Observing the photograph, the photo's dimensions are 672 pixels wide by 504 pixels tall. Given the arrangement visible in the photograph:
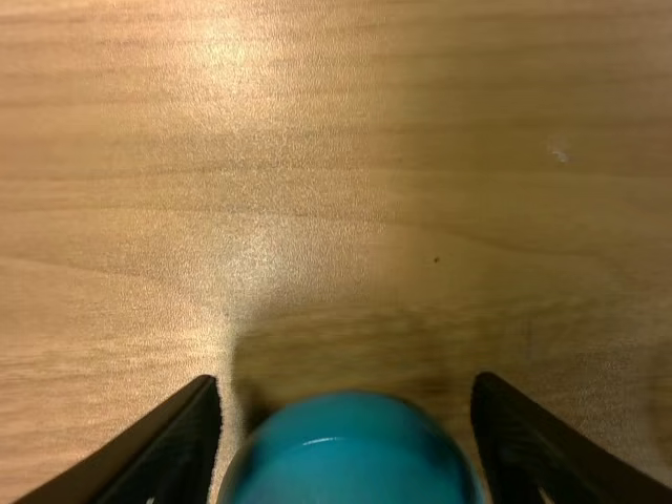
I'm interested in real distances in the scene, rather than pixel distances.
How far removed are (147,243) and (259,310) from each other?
1.27 inches

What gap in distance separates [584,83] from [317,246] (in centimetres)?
7.1

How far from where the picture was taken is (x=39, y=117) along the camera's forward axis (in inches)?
3.91

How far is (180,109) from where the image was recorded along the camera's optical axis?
97 mm

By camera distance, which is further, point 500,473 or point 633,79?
point 633,79

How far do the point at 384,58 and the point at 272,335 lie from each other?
0.07 metres

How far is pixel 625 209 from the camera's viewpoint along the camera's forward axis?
0.309ft

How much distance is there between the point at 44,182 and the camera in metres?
0.10

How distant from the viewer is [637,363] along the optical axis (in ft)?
0.32

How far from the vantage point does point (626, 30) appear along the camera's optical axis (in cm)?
9.0

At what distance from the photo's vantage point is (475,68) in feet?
0.30

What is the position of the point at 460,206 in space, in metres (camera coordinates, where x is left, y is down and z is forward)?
(-0.028, -0.010, 0.096)

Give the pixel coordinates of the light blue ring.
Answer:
[347, 453]

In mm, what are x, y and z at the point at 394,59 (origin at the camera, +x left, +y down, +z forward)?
(-13, -44, 94)

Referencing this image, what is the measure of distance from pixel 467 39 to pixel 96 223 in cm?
9.9

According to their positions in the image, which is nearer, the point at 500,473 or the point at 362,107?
the point at 500,473

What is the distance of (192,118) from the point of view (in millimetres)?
97

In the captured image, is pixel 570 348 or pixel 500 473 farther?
pixel 570 348
